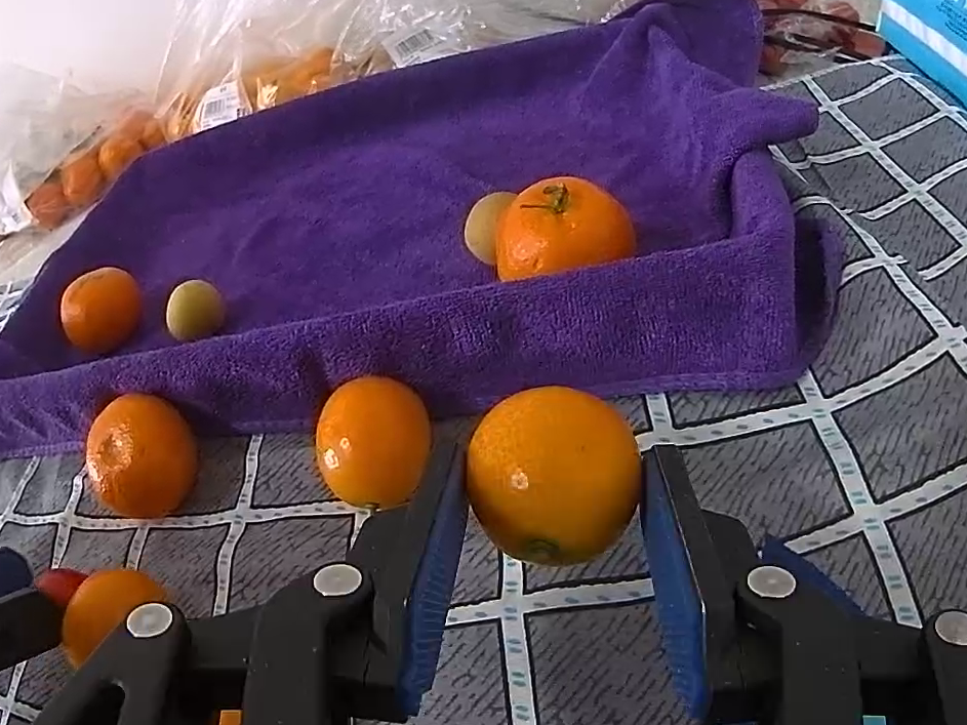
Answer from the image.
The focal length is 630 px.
Question: To grasp the orange @ x=551, y=456, what opening width is needed? (in cm) Answer in a sentence.
Answer: That'd be about 3.1 centimetres.

Question: What depth would a depth sensor at the camera report for the orange @ x=551, y=456? (in cm) Tell me briefly.
Answer: About 10.6 centimetres.

